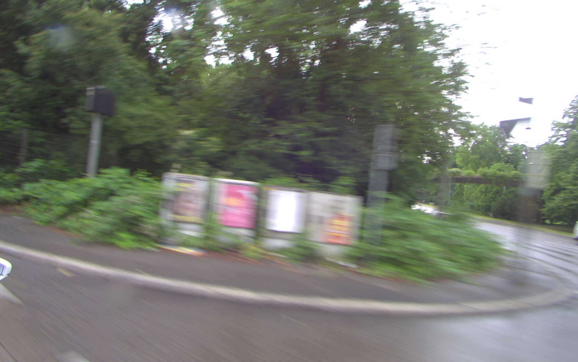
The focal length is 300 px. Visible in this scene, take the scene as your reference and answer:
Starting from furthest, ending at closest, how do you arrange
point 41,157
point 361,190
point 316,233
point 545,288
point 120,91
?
point 361,190
point 120,91
point 41,157
point 545,288
point 316,233

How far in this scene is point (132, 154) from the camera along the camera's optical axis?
873 centimetres

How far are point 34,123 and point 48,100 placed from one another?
677 millimetres

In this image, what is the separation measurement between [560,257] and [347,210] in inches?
643

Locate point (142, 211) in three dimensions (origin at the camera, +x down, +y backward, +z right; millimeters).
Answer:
(400, -5540, -2762)

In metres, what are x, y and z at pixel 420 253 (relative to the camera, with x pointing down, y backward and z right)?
(1.28, -6.14, 2.68)

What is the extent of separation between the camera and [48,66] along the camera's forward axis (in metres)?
7.45

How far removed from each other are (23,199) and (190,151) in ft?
14.1

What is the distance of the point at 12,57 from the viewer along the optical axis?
8.11m

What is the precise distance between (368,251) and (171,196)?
4310 mm

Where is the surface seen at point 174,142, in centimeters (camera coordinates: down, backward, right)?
(-152, -999, -389)

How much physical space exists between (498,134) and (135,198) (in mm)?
9315

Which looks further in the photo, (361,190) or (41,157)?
(361,190)

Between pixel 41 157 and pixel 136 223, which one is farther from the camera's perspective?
pixel 41 157

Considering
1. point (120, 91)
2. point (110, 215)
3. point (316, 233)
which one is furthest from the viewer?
point (120, 91)

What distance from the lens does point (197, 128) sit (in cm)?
1080

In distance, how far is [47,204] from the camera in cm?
697

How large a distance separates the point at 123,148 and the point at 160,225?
4.41 metres

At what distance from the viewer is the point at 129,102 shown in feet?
38.7

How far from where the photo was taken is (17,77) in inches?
319

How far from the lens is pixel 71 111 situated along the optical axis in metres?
7.78

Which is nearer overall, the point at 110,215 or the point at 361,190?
the point at 110,215

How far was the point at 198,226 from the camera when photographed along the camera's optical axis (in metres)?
6.13
